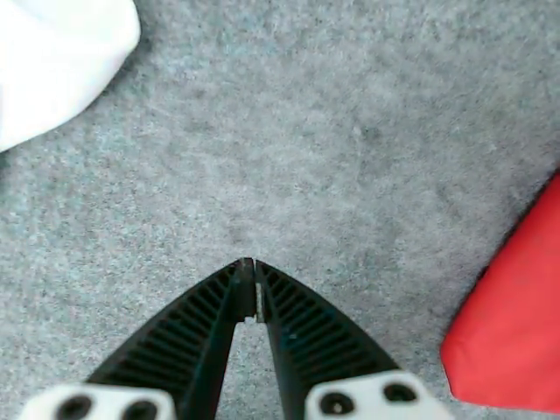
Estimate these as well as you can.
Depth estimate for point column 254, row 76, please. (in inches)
7.2 in.
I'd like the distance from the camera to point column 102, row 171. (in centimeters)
19.7 cm.
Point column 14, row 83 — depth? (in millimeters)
175 mm.
